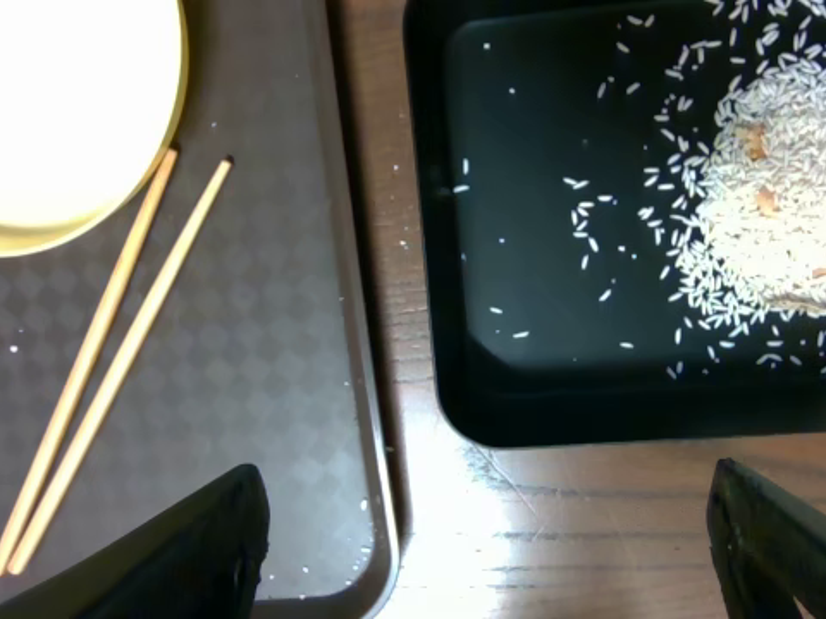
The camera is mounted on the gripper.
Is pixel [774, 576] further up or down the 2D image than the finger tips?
In the 2D image, pixel [774, 576] appears further down.
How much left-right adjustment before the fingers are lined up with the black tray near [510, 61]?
Roughly 1.3cm to the right for the black tray near [510, 61].
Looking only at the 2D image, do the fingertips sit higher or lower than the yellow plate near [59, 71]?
The fingertips are lower in the 2D image.
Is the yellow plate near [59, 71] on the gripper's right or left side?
Left!
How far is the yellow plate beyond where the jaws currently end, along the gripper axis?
Around 20.1cm to go.
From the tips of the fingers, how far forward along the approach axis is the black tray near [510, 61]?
Approx. 19.0cm.
